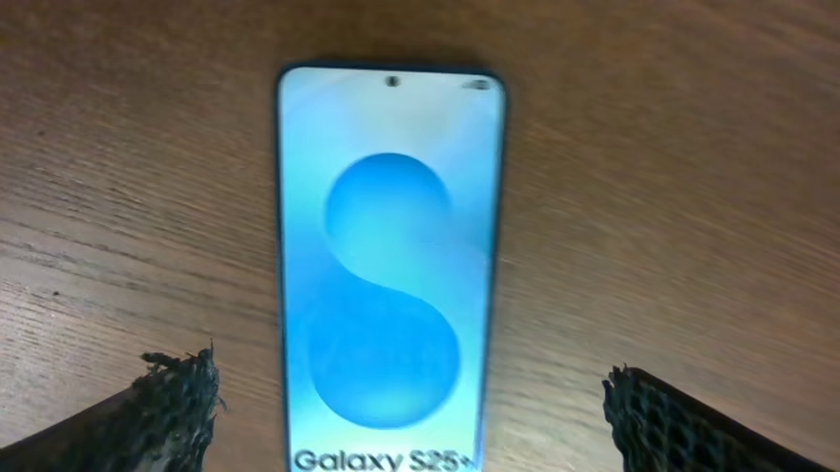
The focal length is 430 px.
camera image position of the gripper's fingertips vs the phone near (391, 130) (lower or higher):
lower
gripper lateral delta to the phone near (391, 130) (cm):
left 1
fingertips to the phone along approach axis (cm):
7
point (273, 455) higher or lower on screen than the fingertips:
lower
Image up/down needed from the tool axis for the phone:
up
